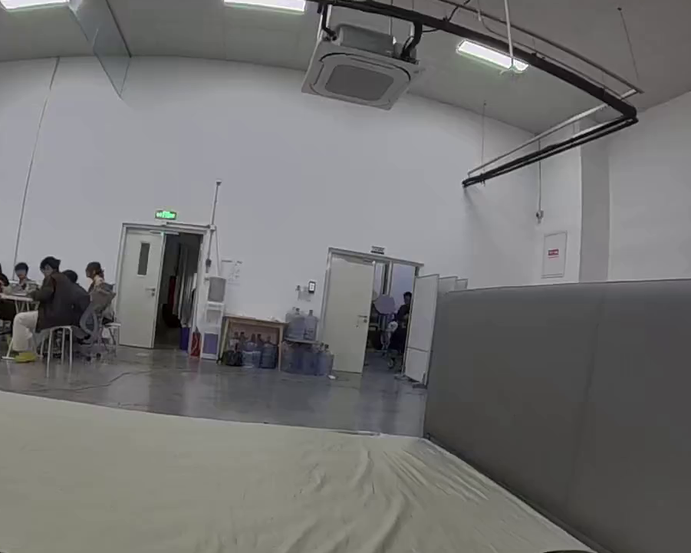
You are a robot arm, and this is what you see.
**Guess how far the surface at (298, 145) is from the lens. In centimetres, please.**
Around 754.2 centimetres.

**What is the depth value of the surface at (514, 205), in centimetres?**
The camera is 863.0 centimetres from the surface at (514, 205).

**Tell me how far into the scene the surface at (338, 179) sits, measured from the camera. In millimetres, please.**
It's 7695 millimetres away.

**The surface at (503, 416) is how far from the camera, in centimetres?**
Close to 101.6 centimetres.

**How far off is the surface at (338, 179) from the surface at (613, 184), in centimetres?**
528.0 centimetres

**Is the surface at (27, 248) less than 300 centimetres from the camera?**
no

